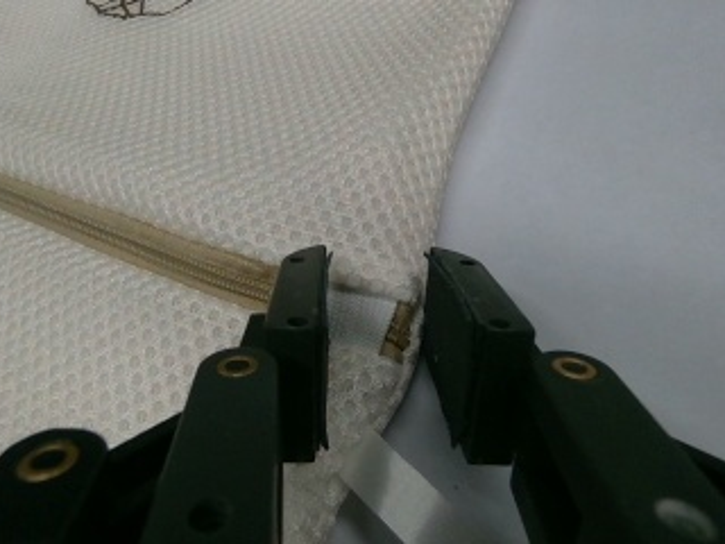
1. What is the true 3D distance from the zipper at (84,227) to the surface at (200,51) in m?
about 0.088 metres
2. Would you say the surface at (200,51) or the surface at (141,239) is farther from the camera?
the surface at (200,51)
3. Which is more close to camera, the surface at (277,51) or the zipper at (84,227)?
the zipper at (84,227)
